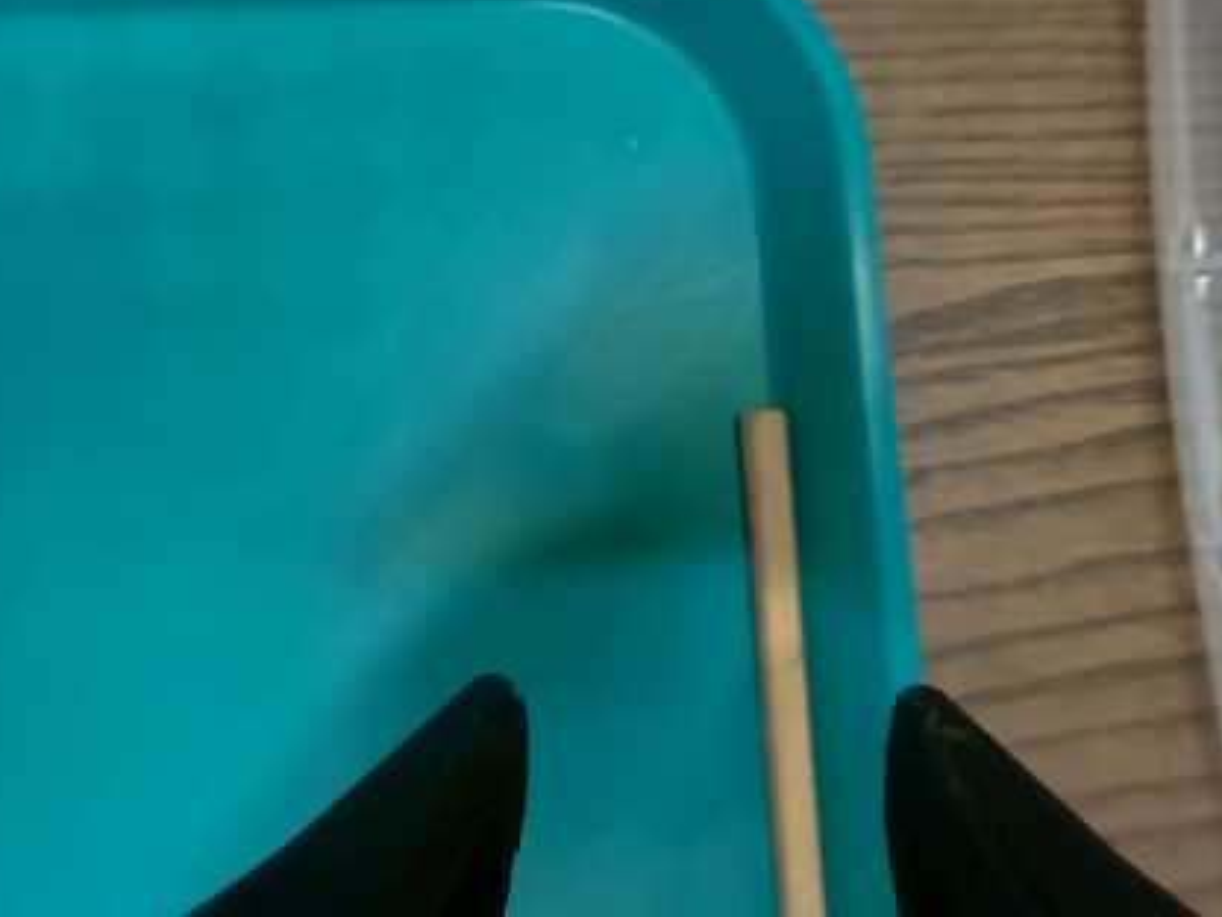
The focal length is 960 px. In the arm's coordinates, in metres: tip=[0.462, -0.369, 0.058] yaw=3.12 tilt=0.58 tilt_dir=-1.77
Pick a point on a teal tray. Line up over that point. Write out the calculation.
Teal tray: pixel (210, 301)
Going straight down, the gripper lands at: (663, 642)
Offset right in the image ≈ -0.073 m
Offset up in the image ≈ 0.053 m
Image right, in the arm's axes = (cos(yaw), sin(yaw)) = (cos(3.12), sin(3.12)) = (-1.000, 0.022)
Image up, in the arm's axes = (-sin(yaw), cos(yaw)) = (-0.022, -1.000)
Move = offset right * image right + offset up * image up = -0.073 * (-1.000, 0.022) + 0.053 * (-0.022, -1.000) = (0.072, -0.055) m
New position = tip + move = (0.462, -0.369) + (0.072, -0.055) = (0.534, -0.424) m
Length of the move = sqrt(0.072^2 + (-0.055)^2) = 0.091 m
Lined up before the move (within 0.02 m)? 0.091 >= 0.02, so no
